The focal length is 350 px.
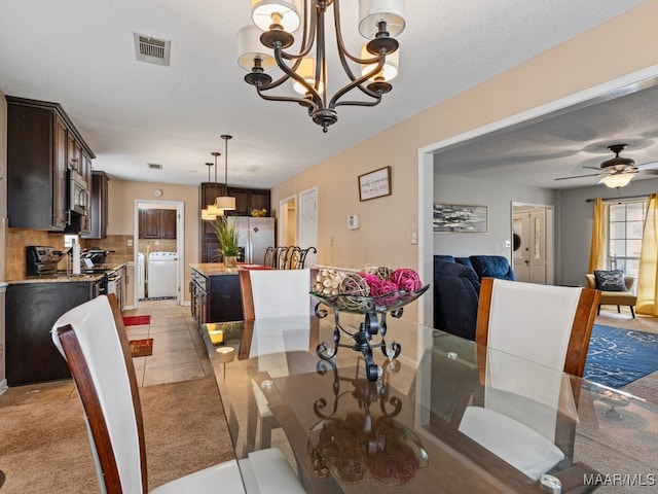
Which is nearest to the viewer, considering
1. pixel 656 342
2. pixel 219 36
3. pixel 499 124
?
pixel 219 36

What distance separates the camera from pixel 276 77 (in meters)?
2.61

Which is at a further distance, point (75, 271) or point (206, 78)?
point (75, 271)

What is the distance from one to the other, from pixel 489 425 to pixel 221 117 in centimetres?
326

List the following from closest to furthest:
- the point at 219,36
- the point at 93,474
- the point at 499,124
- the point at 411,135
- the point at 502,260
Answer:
the point at 93,474, the point at 219,36, the point at 499,124, the point at 411,135, the point at 502,260

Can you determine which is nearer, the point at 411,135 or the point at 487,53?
the point at 487,53

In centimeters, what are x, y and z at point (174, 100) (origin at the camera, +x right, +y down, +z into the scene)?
(-130, -123, 296)

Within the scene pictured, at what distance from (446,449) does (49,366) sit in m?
3.41

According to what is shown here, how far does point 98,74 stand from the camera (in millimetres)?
2523

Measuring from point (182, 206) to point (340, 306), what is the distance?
6.56m

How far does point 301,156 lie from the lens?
4.90 metres

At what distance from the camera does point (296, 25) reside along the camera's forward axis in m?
1.33

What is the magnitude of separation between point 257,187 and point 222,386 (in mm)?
6415

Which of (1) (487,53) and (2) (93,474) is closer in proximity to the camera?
(2) (93,474)

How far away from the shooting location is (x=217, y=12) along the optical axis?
1845 millimetres

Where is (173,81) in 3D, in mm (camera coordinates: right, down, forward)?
(-1162, -1231, 2623)

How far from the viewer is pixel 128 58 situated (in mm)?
2301

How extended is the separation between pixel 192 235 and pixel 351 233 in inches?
162

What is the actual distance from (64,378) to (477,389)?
3381 millimetres

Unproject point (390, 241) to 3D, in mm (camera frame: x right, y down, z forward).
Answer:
(628, -58, 3611)

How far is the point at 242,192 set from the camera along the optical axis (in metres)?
7.26

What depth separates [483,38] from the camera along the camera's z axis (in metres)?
2.08

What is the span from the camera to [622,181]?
182 inches
